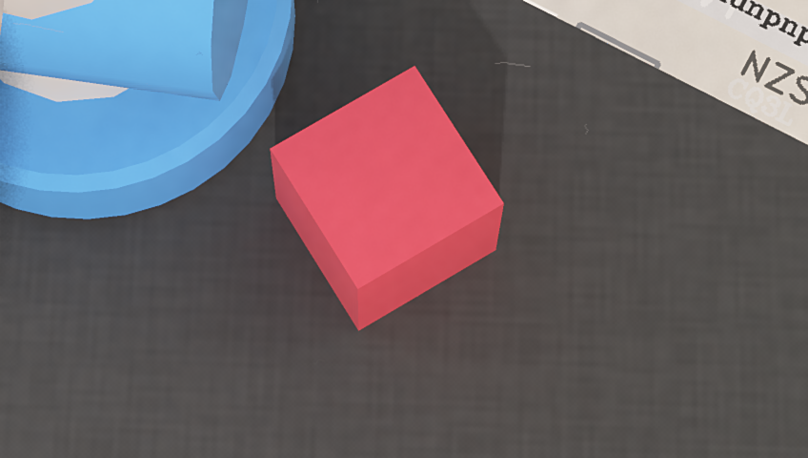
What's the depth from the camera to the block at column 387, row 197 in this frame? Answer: Roughly 709 millimeters from the viewpoint.
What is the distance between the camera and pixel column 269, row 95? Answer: Somewhere near 749 millimeters.
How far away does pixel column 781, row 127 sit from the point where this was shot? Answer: 767 millimeters.
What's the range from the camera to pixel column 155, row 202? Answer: Maybe 750 millimeters.
